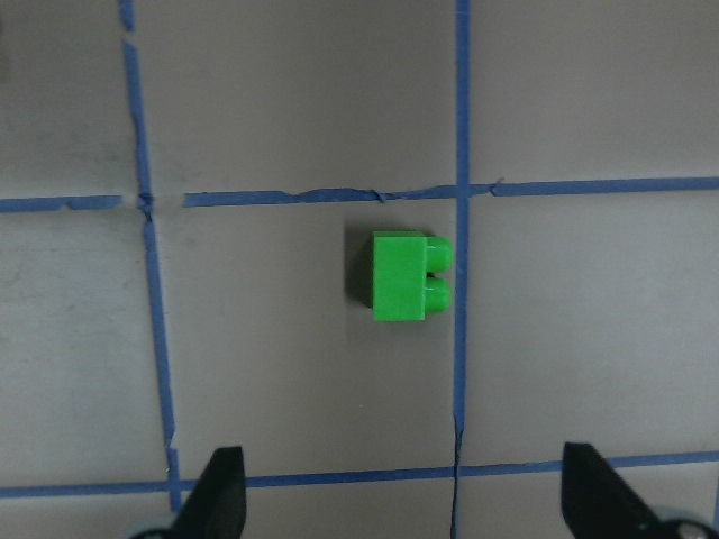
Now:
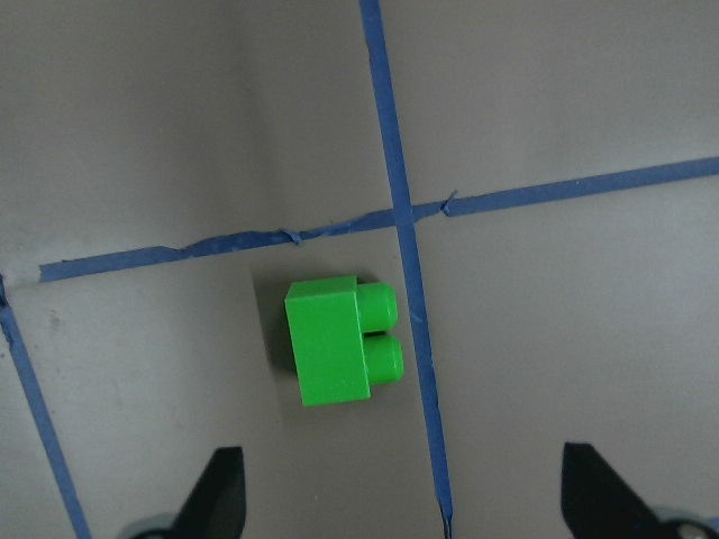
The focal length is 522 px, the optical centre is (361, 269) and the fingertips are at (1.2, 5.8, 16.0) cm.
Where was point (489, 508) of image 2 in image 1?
[491, 427]
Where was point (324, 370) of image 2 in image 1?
[394, 294]
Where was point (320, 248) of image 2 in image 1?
[398, 208]
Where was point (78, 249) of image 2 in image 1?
[217, 185]
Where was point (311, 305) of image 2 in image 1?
[393, 244]
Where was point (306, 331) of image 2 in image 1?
[385, 262]
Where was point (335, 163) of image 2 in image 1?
[420, 146]
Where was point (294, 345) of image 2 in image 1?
[375, 271]
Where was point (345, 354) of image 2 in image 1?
[411, 284]
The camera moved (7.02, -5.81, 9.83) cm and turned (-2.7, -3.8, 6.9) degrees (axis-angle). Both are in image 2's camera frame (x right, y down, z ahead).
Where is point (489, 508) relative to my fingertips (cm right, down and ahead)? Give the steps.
In image 1: (491, 427)
Lens distortion: small
Corrected for the turn = (491, 427) rotated by (2.7, 3.8, -6.9) degrees = (543, 385)
Parallax in y = 385 - 508 = -123 px
Pixels from centre = 385 - 269 = 116 px
Depth = (focal length * move down - pixels from centre * move ahead) / parallax = (522 * (-5.81) - 116 * 9.83) / (-123) = (-3032.82 - 1140.28) / (-123) = -4173.1 / (-123) = 33.9 cm
Right of the camera = (x - centre x) * depth / focal length = (489 - 361) * 33.9 / 522 = 8.3 cm
Down from the camera = (y - centre y) * depth / focal length = (508 - 269) * 33.9 / 522 = 15.5 cm
From the fingertips = (right, down, depth) - fingertips = (8.3, 15.5, 33.9) - (1.2, 5.8, 16.0) = (7.1, 9.7, 17.9) cm
If I closed now, would that point be between the fingertips? no
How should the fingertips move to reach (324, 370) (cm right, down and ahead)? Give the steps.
In image 1: (394, 294)
Lens distortion: small
Corrected for the turn = (394, 294) rotated by (2.7, 3.8, -6.9) degrees = (430, 263)
Parallax in y = 263 - 370 = -107 px
Pixels from centre = 263 - 269 = -6 px
Depth = (focal length * move down - pixels from centre * move ahead) / parallax = (522 * (-5.81) - (-6) * 9.83) / (-107) = (-3032.82 - (-58.98)) / (-107) = -2973.84 / (-107) = 27.8 cm
Right of the camera = (x - centre x) * depth / focal length = (324 - 361) * 27.8 / 522 = -2.0 cm
Down from the camera = (y - centre y) * depth / focal length = (370 - 269) * 27.8 / 522 = 5.4 cm
From the fingertips = (right, down, depth) - fingertips = (-2.0, 5.4, 27.8) - (1.2, 5.8, 16.0) = (-3.2, -0.4, 11.8) cm
If I closed now, would that point be between the fingertips? no
